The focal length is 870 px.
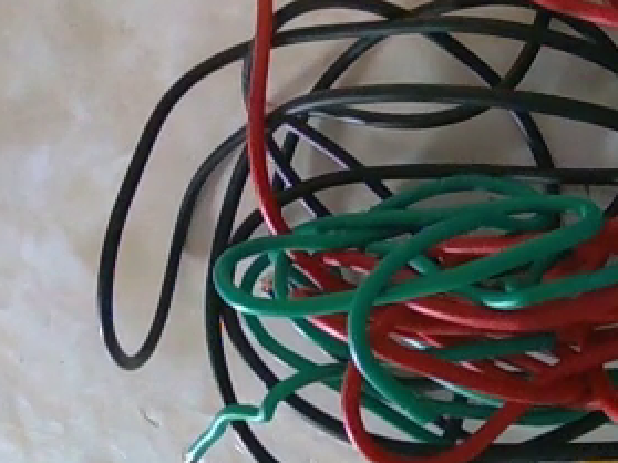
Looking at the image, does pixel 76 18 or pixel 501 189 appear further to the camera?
pixel 76 18

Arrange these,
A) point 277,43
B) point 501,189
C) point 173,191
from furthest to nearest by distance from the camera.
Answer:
point 173,191 > point 277,43 > point 501,189

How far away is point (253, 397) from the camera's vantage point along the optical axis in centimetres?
22.0

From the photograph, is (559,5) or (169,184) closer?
(559,5)

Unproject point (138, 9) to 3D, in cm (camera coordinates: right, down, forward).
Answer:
(-4.6, -6.0, 23.1)

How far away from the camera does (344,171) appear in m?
0.194

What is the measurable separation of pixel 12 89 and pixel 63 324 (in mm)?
72

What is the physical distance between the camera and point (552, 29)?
0.559ft

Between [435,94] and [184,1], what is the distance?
8.2 centimetres

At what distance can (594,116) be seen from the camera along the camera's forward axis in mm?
165

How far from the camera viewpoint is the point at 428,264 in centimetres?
14.3

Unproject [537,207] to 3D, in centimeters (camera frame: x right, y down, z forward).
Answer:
(3.7, -0.4, 14.3)

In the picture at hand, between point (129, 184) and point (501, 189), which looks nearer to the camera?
point (501, 189)

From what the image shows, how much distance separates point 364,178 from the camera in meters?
0.192

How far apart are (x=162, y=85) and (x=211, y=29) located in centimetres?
2.1

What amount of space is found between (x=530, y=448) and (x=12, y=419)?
167 millimetres

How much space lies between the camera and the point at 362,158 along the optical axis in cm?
20.1

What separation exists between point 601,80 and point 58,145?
15.0 centimetres

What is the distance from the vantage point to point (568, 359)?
14.3 cm

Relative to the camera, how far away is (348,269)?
0.156m

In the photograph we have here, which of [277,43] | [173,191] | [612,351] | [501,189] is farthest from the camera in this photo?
[173,191]

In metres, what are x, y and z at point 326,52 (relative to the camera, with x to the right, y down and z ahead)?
(0.004, -0.042, 0.204)

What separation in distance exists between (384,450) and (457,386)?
0.064 ft
